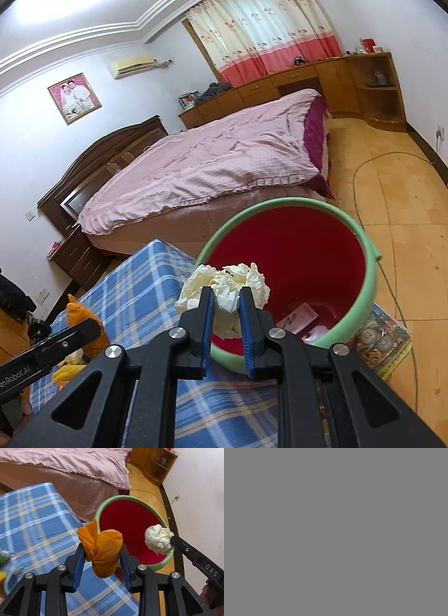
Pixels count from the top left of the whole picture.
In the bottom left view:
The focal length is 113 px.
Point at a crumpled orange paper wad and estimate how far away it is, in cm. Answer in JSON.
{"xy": [103, 550], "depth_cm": 10.4}
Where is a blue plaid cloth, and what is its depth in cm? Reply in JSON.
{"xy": [35, 520], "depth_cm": 24.6}
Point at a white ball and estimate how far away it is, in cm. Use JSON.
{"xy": [158, 541], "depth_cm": 18.7}
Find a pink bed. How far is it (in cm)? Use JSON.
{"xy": [61, 454], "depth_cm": 68.5}
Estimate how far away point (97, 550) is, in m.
0.107
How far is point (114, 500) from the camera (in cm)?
34.5
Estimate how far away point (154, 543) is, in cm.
19.2
